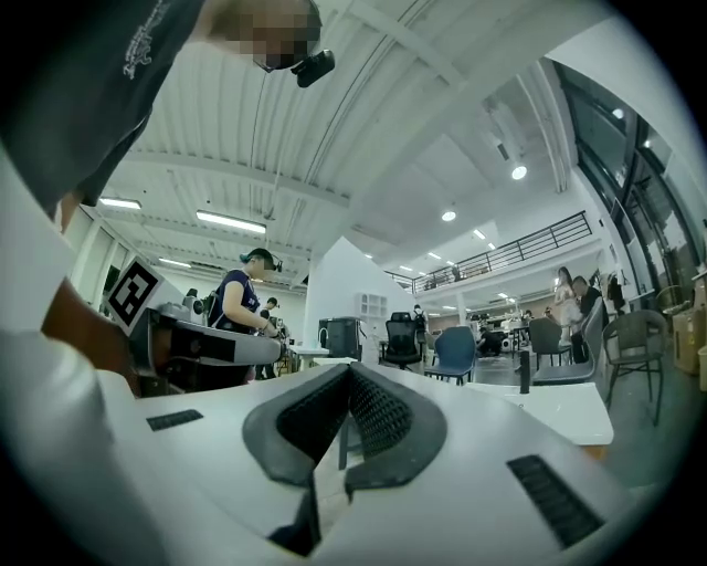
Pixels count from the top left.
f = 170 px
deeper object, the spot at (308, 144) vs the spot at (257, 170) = spot at (257, 170)
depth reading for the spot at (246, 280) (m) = 0.96
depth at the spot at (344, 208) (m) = 2.23
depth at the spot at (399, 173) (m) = 1.56
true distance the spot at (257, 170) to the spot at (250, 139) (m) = 0.41
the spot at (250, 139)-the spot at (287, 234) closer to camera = spot at (250, 139)
